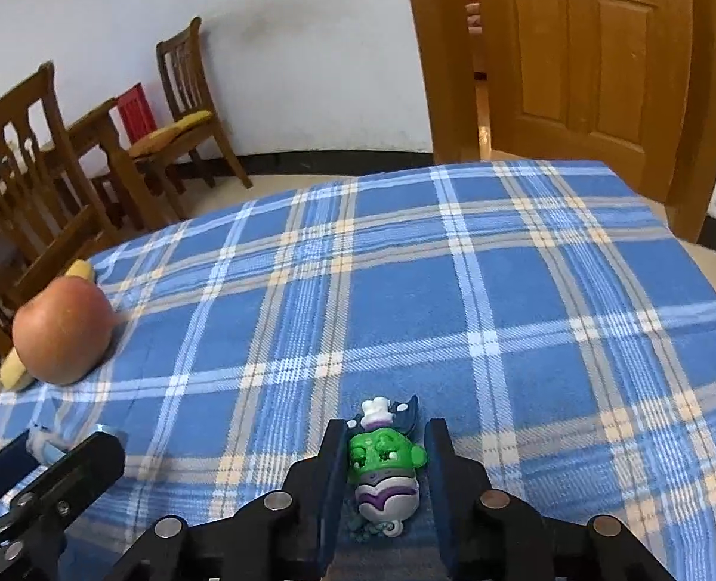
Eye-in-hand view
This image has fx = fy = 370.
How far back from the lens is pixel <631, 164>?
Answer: 103.2 centimetres
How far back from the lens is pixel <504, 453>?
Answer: 11.1 centimetres
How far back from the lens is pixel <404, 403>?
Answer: 12.6 centimetres
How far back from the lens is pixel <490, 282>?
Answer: 17.3 centimetres
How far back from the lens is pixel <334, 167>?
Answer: 156.4 centimetres
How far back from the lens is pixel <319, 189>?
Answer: 27.7 centimetres
